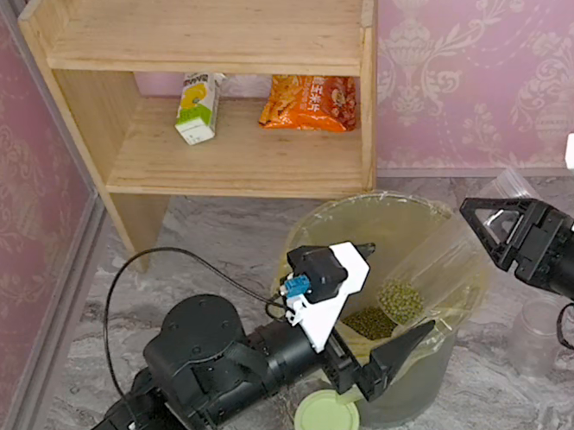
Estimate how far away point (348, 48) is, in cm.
75.8
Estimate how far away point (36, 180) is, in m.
1.06
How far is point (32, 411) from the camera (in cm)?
95.6
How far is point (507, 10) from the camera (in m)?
1.00
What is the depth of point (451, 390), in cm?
95.5
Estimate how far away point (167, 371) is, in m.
0.44
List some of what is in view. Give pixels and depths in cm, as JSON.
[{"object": "green white carton box", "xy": [196, 112], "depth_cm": 95.0}, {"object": "wooden two-tier shelf", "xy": [174, 86], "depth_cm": 99.0}, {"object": "orange snack bag", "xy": [299, 102], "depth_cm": 96.7}]
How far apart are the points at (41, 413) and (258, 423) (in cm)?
33.0
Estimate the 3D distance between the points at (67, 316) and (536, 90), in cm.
87.8
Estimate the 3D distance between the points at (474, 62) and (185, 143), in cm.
48.9
